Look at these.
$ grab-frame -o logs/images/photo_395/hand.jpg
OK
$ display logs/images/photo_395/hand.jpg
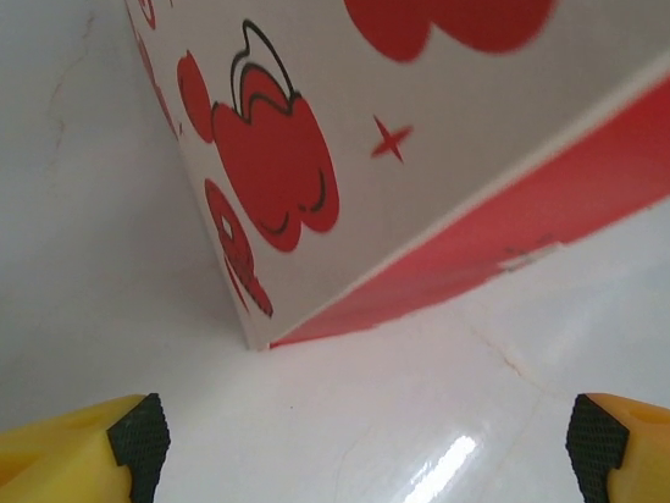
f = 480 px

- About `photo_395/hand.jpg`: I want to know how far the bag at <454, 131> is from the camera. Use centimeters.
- 5.7 cm
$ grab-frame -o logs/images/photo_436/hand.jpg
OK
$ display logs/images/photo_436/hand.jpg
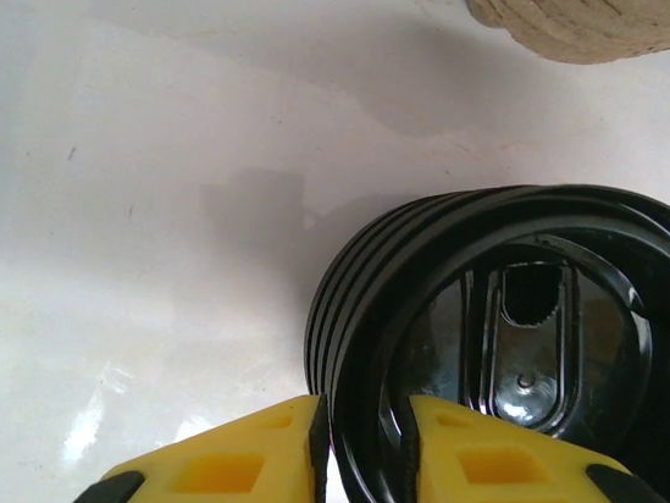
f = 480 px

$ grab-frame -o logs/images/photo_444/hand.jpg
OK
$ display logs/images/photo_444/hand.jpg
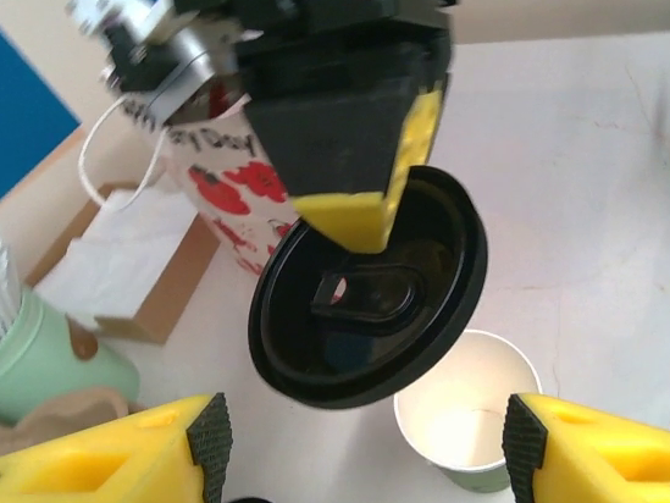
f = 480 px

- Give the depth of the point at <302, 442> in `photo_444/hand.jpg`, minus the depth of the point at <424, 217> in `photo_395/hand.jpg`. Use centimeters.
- 34.8 cm
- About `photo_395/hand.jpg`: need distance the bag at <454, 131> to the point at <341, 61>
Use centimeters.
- 2.3 cm
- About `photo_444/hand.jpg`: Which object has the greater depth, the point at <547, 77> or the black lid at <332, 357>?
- The point at <547, 77>
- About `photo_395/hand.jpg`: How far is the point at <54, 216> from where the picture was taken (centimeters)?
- 21.8 cm
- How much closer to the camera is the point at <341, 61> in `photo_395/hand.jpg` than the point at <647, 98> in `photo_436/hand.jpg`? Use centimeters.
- 9.5 cm
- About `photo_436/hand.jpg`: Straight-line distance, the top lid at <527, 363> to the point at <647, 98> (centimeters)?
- 11.7 cm
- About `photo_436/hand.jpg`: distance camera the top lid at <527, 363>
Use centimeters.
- 11.6 cm
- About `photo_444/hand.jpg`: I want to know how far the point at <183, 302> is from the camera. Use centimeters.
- 56.6 cm
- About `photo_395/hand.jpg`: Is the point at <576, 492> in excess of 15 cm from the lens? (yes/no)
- Yes
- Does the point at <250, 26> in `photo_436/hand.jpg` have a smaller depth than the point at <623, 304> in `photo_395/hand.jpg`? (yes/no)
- Yes
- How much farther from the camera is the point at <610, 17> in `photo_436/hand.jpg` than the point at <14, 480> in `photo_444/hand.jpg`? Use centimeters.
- 2.9 cm
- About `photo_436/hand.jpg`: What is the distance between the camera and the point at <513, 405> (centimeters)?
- 11.6 cm
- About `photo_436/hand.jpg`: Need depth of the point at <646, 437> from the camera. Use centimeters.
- 11.1 cm
